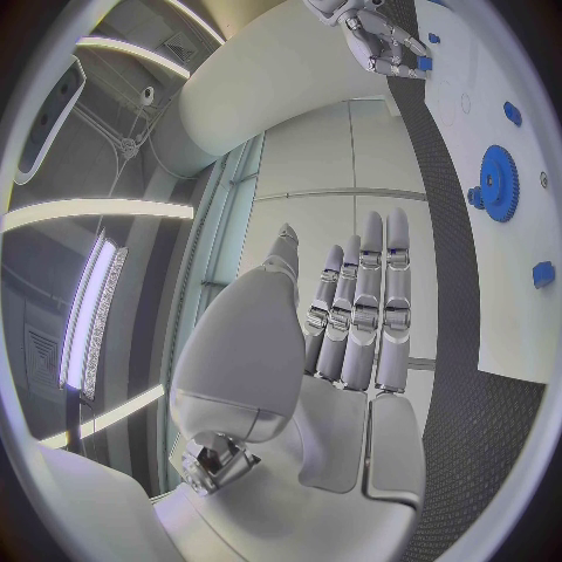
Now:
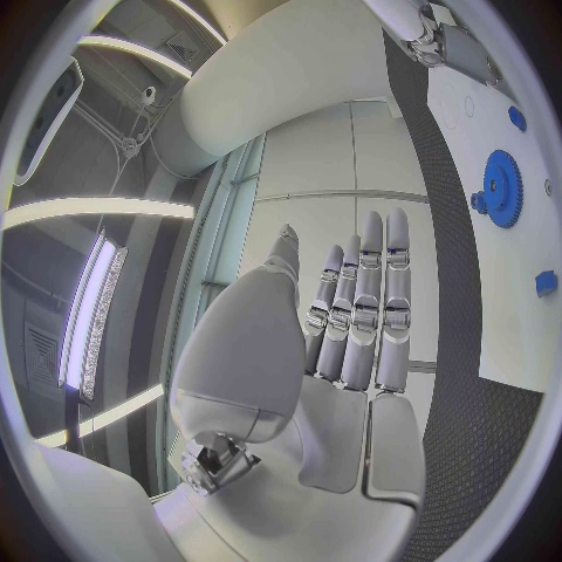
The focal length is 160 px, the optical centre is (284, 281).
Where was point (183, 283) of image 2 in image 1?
[182, 283]
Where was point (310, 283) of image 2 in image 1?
[309, 284]
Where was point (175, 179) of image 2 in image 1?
[173, 179]
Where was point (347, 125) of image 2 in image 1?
[345, 124]
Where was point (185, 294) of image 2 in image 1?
[185, 294]
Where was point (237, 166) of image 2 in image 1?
[235, 166]
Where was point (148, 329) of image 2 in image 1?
[148, 330]
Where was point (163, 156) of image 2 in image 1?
[162, 156]
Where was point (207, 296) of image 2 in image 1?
[207, 296]
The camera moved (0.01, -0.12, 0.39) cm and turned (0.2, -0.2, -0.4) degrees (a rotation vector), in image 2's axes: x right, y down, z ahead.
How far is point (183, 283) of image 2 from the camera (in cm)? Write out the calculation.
Same point in image 1: (182, 283)
Lens distortion: too large to triangulate
Estimated depth: about 137.0 cm
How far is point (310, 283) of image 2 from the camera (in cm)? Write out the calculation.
Same point in image 1: (309, 284)
Lens distortion: small
With the camera's turn undone = (309, 284) rotated by (-0.2, 0.2, 0.4) degrees = (310, 285)
Shift in y = 285 - 283 = 2 px, too small to triangulate
Estimated depth: about 84.4 cm
